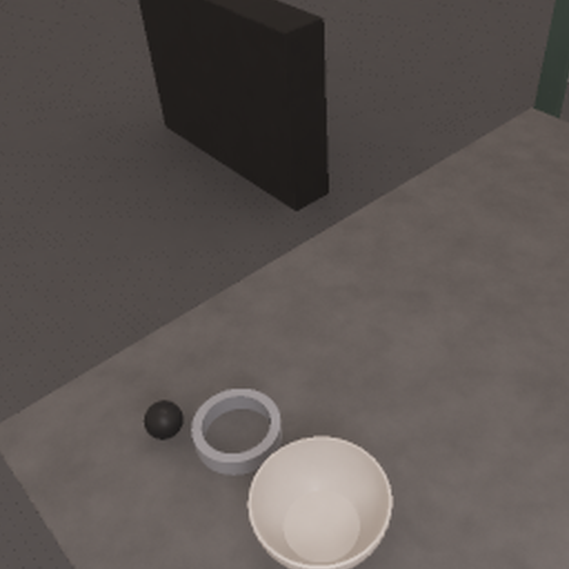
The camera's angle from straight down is 47 deg.
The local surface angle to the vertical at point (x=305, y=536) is 90 deg.
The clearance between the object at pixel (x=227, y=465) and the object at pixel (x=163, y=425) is 1.3 centimeters.
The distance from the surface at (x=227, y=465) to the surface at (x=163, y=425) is 8.4 centimeters.
